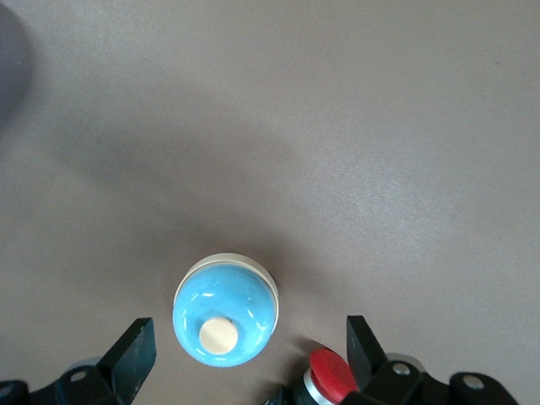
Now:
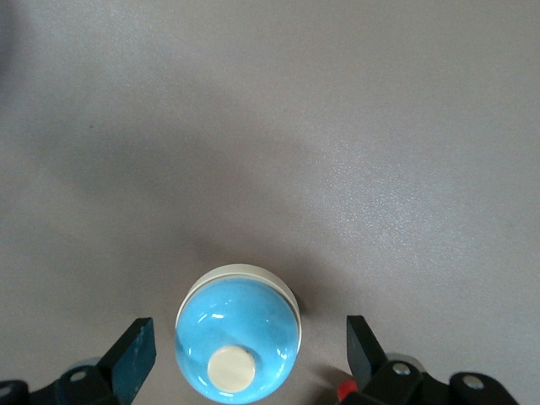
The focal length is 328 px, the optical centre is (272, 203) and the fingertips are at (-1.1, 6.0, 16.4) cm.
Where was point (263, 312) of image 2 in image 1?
[245, 292]
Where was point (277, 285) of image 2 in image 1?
[258, 270]
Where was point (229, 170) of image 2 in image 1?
[220, 169]
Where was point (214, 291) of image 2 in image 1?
[206, 275]
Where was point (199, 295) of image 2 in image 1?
[193, 278]
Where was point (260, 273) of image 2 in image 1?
[244, 261]
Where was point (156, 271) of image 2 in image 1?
[158, 257]
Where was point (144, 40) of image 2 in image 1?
[145, 52]
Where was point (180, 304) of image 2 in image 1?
[178, 286]
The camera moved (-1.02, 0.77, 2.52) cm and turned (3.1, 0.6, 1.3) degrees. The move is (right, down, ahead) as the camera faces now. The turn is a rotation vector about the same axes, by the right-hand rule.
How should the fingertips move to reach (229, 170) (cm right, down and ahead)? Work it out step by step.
In image 1: (220, 169)
Lens distortion: small
With the camera's turn undone = (220, 169) rotated by (-3.1, -0.6, -1.3) degrees = (216, 188)
Parallax in y = 188 − 170 = 18 px
Pixels from centre = 188 − 203 = -15 px
Depth = (focal length × move down − pixels from centre × move ahead) / parallax = (328 × 0.77 − (-15) × 2.52) / 18 = (252.56 − (-37.8)) / 18 = 290.36 / 18 = 16.1 cm
Right of the camera = (x − centre x) × depth / focal length = (229 − 272) × 16.1 / 328 = -2.1 cm
Down from the camera = (y − centre y) × depth / focal length = (170 − 203) × 16.1 / 328 = -1.6 cm
From the fingertips = (right, down, depth) − fingertips = (-2.1, -1.6, 16.1) − (-1.1, 6.0, 16.4) = (-1.0, -7.6, -0.3) cm
Would closing now pinch that exact spot? no
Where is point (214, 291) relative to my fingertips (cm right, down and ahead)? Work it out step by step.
In image 1: (206, 275)
Lens distortion: small
With the camera's turn undone = (206, 275) rotated by (-3.1, -0.6, -1.3) degrees = (203, 296)
Parallax in x = 203 − 214 = -11 px
Pixels from centre = 203 − 272 = -69 px
Depth = (focal length × move right − pixels from centre × move ahead) / parallax = (328 × (-1.02) − (-69) × 2.52) / (-11) = (-334.56 − (-173.88)) / (-11) = -160.68 / (-11) = 14.6 cm
Right of the camera = (x − centre x) × depth / focal length = (214 − 272) × 14.6 / 328 = -2.6 cm
Down from the camera = (y − centre y) × depth / focal length = (291 − 203) × 14.6 / 328 = 3.9 cm
From the fingertips = (right, down, depth) − fingertips = (-2.6, 3.9, 14.6) − (-1.1, 6.0, 16.4) = (-1.5, -2.1, -1.8) cm
Would closing now pinch that exact spot? no
